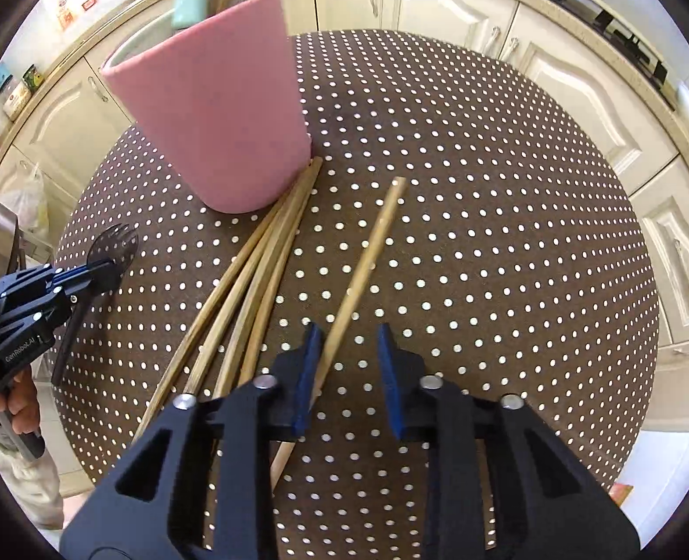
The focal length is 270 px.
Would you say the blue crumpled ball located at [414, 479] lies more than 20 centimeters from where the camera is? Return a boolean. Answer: I can't spot any blue crumpled ball.
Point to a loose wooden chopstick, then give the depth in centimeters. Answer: [368, 261], 12.8 centimeters
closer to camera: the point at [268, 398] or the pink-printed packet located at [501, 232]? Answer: The camera can't see the pink-printed packet from here.
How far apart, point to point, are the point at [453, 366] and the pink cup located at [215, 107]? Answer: 14.3 centimeters
